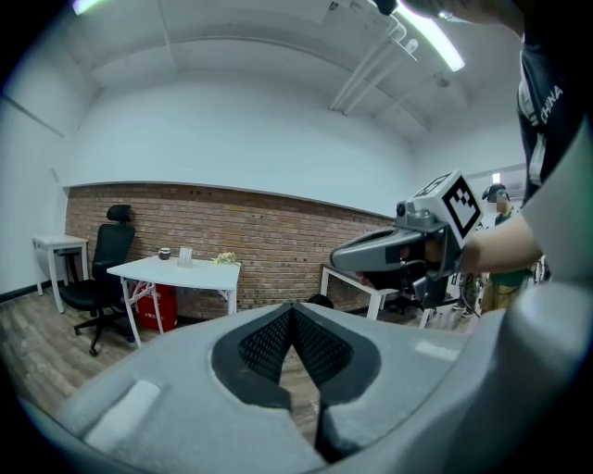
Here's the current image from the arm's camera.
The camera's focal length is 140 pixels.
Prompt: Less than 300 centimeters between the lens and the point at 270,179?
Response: Yes

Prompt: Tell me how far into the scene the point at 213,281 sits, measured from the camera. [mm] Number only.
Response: 671

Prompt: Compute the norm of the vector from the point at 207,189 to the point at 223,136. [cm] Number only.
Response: 55.7

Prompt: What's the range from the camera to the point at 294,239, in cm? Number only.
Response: 148.6

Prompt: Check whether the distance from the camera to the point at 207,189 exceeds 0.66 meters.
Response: Yes

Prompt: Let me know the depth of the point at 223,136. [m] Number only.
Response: 1.129

